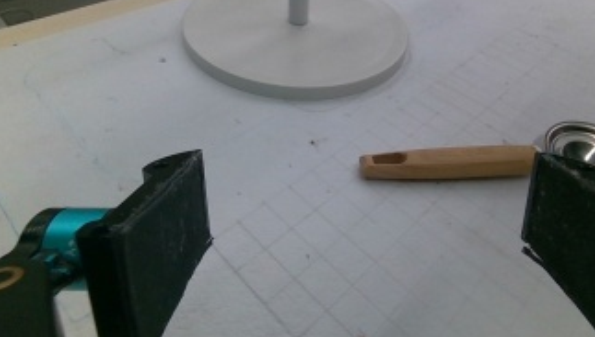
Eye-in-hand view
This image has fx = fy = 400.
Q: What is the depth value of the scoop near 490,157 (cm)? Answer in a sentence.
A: Seen from the camera, the scoop near 490,157 lies at a depth of 25.2 cm.
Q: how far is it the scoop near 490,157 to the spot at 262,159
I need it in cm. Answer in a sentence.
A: The scoop near 490,157 and the spot at 262,159 sit about 15.0 cm from each other.
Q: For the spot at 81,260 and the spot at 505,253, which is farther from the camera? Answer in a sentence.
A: Of the spot at 81,260 and the spot at 505,253, the camera is farther from the spot at 505,253.
